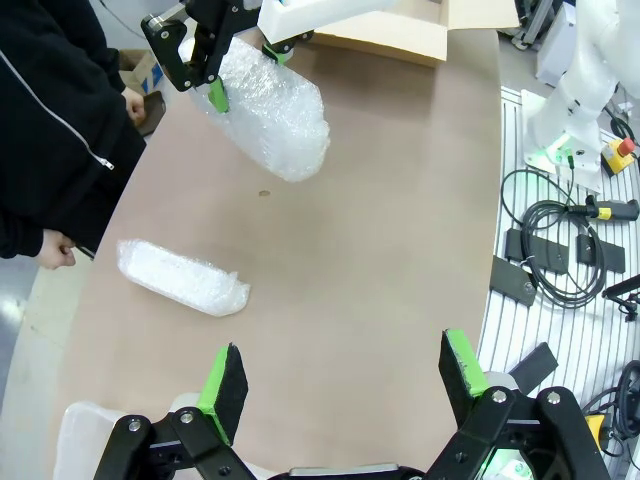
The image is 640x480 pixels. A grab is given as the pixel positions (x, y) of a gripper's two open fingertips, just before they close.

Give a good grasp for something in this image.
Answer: [[164, 304], [182, 251]]

